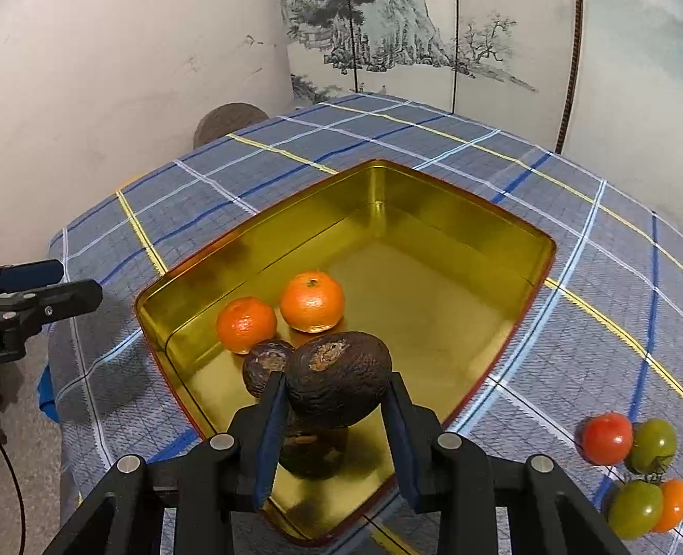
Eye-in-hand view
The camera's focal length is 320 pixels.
I want to know how far the gold tin at (492, 209) is from the camera. (Unit: centimeters) Roughly is fine. Answer in JSON. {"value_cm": 22}
Which is further into the scene, point (407, 240) or the dark brown wrinkled fruit at (339, 378)? Answer in JSON. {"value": "point (407, 240)"}
Distance of point (163, 91) from the lens, in centimeters? Roughly is fine. Answer in JSON. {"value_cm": 118}
Estimate the distance between the camera and point (215, 267). (Unit: centimeters) Roughly is fine. Answer in JSON. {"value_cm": 21}
Measure how far the dark brown wrinkled fruit at (339, 378) and the gold tin at (492, 209) are from each other. (Unit: centimeters) Roughly is fine. Answer in JSON. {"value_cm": 19}
Need depth of point (114, 77) from the camera. (Unit: centimeters) Roughly is fine. Answer in JSON. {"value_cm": 97}
